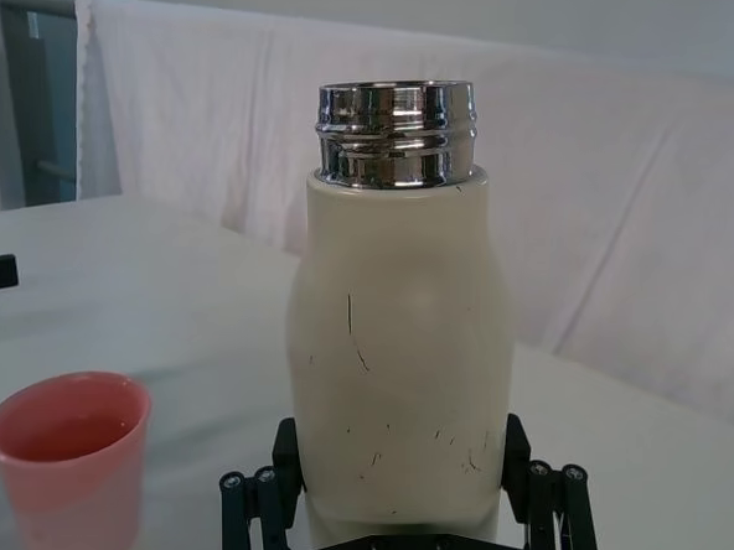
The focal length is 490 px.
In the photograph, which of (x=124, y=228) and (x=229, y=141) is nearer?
(x=124, y=228)

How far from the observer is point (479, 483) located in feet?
0.476

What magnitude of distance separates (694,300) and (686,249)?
0.177ft

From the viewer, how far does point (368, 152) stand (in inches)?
4.47

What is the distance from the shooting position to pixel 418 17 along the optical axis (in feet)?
2.462

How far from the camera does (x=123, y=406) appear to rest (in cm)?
26.3

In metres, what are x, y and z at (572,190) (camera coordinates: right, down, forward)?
(0.224, -0.093, 0.525)

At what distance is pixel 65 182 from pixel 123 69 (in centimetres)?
42.3

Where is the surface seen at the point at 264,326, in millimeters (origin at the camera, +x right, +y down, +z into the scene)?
(-104, 52, 502)

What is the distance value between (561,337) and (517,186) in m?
0.184

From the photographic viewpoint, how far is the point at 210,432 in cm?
35.2

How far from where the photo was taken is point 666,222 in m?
0.484

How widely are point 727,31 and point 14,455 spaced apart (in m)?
0.801

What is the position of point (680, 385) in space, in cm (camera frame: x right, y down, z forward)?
(33.9, 12.0, 51.5)

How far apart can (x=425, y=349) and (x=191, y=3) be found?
120.6 cm

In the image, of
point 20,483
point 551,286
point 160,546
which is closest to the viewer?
point 20,483

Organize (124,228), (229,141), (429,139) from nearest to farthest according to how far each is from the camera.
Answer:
(429,139), (124,228), (229,141)

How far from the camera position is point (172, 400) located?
37.7 centimetres

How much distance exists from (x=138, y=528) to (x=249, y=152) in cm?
60.2

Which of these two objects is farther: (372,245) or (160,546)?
(160,546)

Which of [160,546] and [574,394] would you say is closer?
[160,546]

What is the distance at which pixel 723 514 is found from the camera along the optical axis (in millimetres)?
347

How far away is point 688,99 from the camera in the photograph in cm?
45.3
